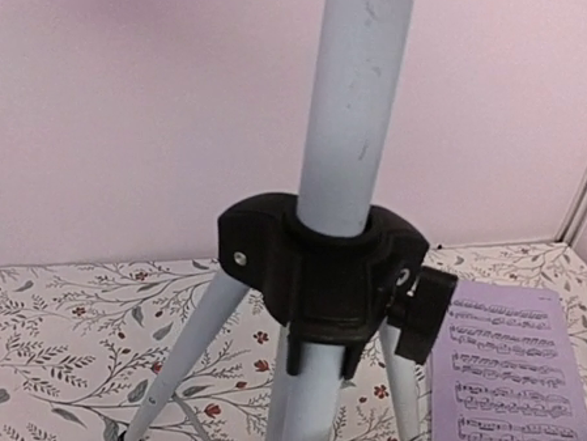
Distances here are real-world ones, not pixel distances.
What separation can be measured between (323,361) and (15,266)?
0.56 meters

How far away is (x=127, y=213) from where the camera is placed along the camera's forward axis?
52.0cm

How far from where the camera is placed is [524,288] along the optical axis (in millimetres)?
595

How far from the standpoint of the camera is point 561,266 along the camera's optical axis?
26.40 inches

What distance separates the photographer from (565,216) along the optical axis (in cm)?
74.4

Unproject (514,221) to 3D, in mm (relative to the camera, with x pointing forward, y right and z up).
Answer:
(707, 381, 1)

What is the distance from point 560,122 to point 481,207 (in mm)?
193

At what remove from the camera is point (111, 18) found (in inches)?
15.46

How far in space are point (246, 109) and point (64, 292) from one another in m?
0.31

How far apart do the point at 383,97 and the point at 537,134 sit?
0.64 metres

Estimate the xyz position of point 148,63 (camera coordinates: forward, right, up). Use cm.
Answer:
(42.9, -15.0, 16.4)

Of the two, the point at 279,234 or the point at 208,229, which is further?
the point at 208,229

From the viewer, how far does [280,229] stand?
116mm

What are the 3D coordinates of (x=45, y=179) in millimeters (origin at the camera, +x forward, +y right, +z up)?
(466, -290, 50)

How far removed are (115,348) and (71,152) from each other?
0.22 m

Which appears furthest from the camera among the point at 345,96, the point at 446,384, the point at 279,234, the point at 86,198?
the point at 86,198

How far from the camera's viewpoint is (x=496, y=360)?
1.566ft

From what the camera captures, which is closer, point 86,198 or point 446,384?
point 446,384

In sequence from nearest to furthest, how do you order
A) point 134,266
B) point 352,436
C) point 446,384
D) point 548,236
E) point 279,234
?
point 279,234 < point 352,436 < point 446,384 < point 134,266 < point 548,236

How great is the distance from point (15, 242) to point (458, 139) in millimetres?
605

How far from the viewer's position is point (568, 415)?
1.349 feet

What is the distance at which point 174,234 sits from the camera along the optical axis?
21.82 inches
